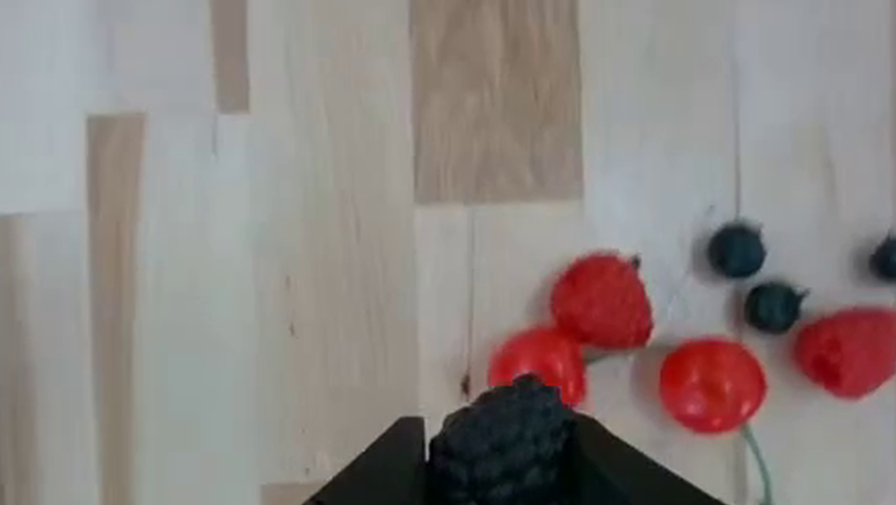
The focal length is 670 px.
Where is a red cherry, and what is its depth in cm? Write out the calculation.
Location: (712, 386)
Edges: (659, 385), (765, 385)
Size in the image = 765 - 659 = 106 px
Real size ≈ 2.5 cm
Depth = focal length · real size / size in the image = 670 · 2.5 / 106 = 15.8 cm
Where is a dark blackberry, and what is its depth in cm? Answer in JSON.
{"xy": [501, 464], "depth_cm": 9.1}
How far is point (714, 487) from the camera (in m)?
0.181
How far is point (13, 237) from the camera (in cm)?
17.5
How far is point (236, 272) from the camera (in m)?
0.177
